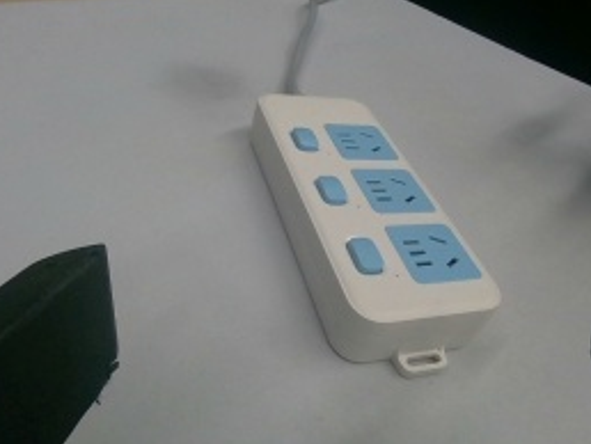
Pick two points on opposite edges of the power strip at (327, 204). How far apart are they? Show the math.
Physical size ≈ 7.3 cm
Edges: (282, 225), (410, 167)
Size in pixels = √((410 − 282)² + (225 − 167)²) = 141 px
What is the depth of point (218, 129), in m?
0.299
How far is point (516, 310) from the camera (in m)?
0.237
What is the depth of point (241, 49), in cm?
39.7
